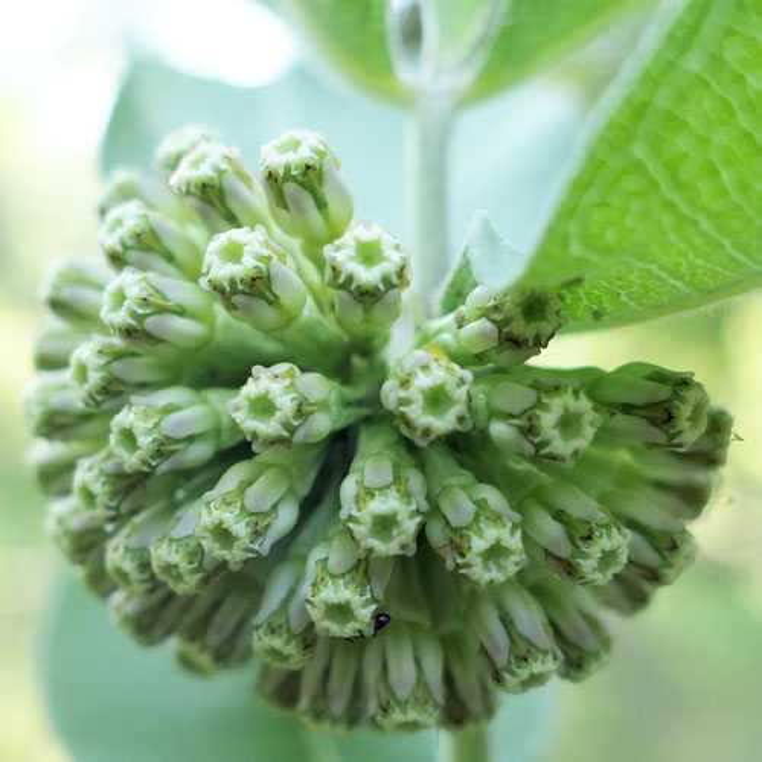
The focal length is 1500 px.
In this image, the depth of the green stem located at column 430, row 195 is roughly eleven centimetres.
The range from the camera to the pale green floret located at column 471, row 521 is nine centimetres.
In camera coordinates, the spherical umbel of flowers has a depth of nine centimetres.
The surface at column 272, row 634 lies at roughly nine centimetres from the camera.
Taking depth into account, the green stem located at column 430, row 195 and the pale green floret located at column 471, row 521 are three centimetres apart.
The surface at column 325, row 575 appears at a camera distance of nine centimetres.
